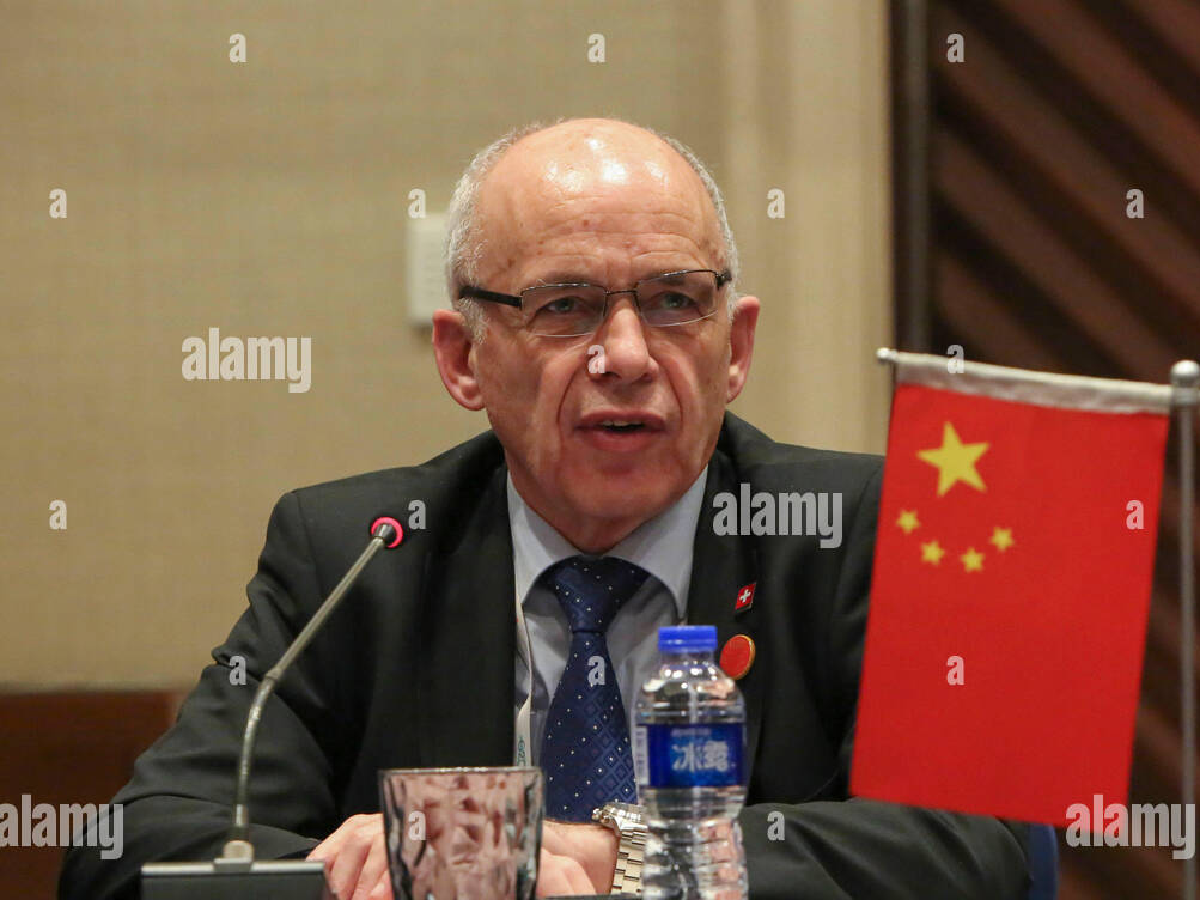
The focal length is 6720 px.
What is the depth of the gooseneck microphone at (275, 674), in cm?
352.4
